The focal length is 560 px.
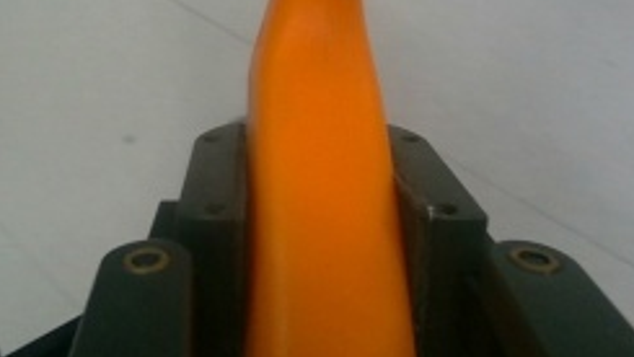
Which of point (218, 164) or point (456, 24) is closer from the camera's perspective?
point (218, 164)

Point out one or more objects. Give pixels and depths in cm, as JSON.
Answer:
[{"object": "orange handle", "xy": [324, 218], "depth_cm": 8.4}]

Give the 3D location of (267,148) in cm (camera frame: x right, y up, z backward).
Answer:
(-0.8, 0.5, -9.1)

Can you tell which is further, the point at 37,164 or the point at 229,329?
the point at 37,164

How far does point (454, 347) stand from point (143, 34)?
0.480 ft

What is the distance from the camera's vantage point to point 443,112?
0.160 meters

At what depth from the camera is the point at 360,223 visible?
8.5cm

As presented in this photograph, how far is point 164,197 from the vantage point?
160 millimetres

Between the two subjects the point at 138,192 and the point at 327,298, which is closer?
the point at 327,298

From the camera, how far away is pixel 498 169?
0.152m

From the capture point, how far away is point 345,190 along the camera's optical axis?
0.287 feet

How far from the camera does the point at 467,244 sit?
79 millimetres

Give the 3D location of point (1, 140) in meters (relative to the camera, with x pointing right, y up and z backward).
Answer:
(-0.104, 0.012, -0.175)

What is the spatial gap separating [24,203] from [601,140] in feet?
0.537

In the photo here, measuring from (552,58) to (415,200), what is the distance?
0.102 m

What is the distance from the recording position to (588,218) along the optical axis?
145 mm

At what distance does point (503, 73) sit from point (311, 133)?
9.1 centimetres

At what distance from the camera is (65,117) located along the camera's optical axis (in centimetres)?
17.5
